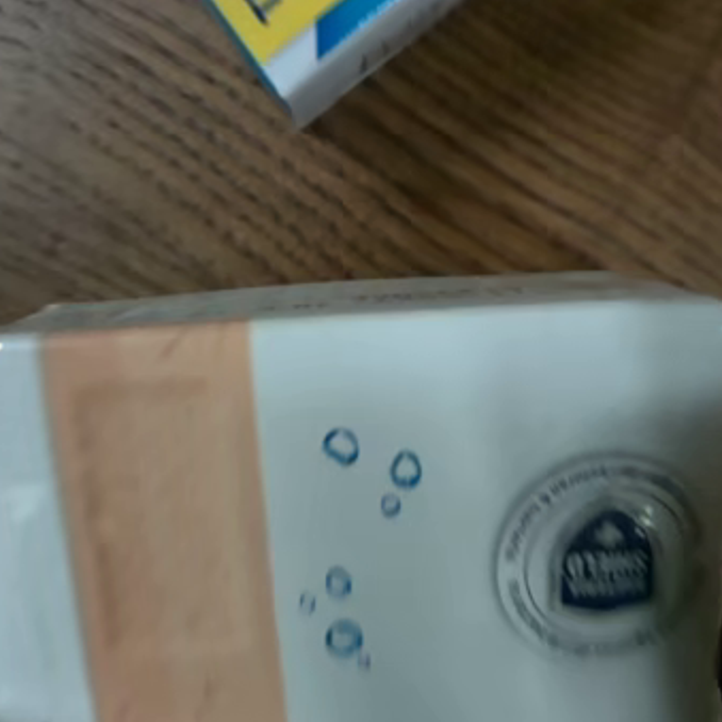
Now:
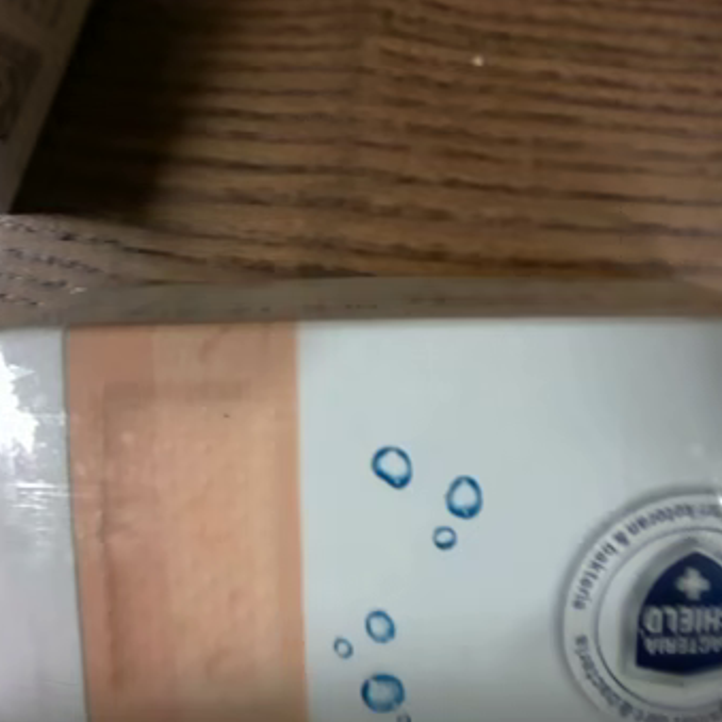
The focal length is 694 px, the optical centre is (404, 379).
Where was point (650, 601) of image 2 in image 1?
moved
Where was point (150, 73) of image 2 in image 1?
[487, 73]
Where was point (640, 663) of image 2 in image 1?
moved
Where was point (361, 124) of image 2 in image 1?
[632, 201]
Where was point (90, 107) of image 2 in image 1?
[422, 75]
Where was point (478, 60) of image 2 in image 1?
out of view
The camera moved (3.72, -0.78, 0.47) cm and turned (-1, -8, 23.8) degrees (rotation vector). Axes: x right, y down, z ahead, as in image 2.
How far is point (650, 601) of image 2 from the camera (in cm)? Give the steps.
Match in image 1: it moved, so can't triangulate
Depth by eye ≈ 5.8 cm
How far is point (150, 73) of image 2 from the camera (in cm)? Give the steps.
Match in image 1: (487, 73)
Lens distortion: small
Corrected for the turn = (487, 73) rotated by (1, 8, -23.8) degrees = (448, 27)
Disparity in x = 448 − 150 = 298 px
Pixels from centre = 448 − 404 = 44 px
Depth = (focal length × move right − pixels from centre × move ahead) / disparity = (694 × 3.72 − 44 × 0.47) / 298 = (2581.68 − 20.68) / 298 = 2561 / 298 = 8.6 cm
